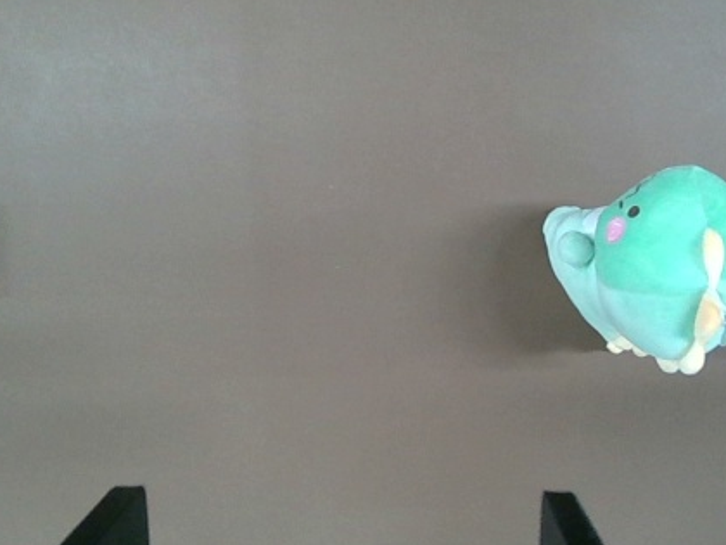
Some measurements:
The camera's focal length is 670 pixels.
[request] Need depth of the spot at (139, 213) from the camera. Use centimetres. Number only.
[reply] 59
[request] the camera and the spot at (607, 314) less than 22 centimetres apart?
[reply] no
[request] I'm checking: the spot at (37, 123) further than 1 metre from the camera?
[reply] no
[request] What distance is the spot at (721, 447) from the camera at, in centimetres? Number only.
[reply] 59
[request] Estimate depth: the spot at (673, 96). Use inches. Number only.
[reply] 22
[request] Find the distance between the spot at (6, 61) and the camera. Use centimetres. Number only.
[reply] 57
